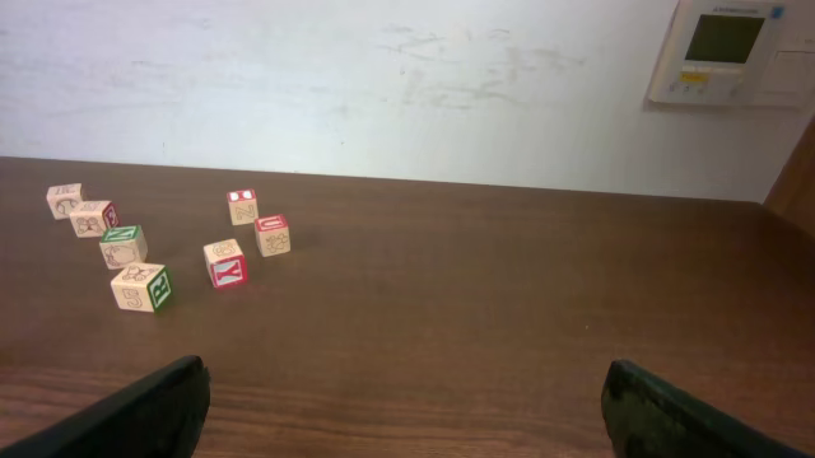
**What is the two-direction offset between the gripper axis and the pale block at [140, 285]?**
8.4 in left, then 4.3 in down

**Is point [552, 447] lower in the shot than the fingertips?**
yes

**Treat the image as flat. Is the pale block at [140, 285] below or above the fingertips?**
above

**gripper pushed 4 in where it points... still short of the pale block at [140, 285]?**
yes

